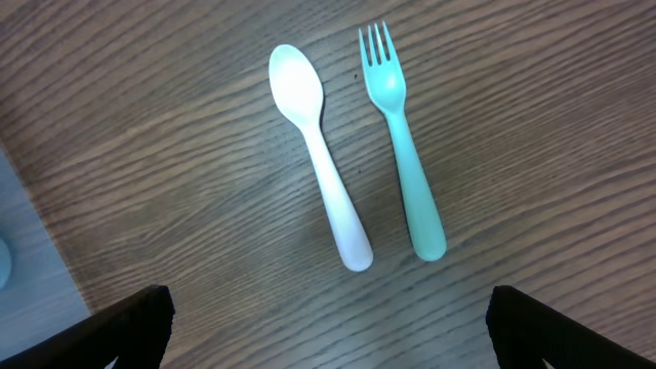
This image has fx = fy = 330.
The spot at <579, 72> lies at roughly 0.213 m from the camera.
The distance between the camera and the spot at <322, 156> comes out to 0.224 m.
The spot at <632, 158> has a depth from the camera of 0.215 m.
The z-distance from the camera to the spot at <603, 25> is 0.209 m.
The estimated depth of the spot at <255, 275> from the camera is 0.243 m.
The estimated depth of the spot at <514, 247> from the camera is 0.227 m.
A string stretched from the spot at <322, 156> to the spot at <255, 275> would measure 0.100 m.
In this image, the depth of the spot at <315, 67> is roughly 0.226 m.
